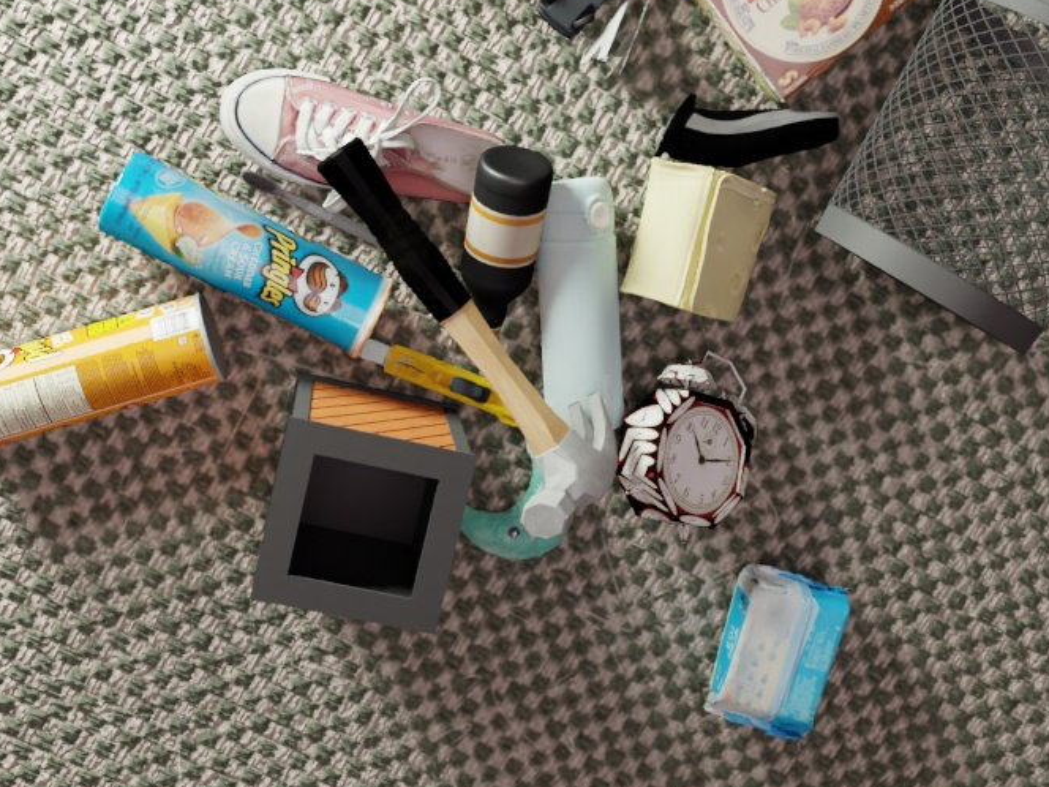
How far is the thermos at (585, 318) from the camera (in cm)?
118.2
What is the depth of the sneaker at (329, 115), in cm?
114.1
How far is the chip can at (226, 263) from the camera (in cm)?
115.2
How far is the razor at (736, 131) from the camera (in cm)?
118.4
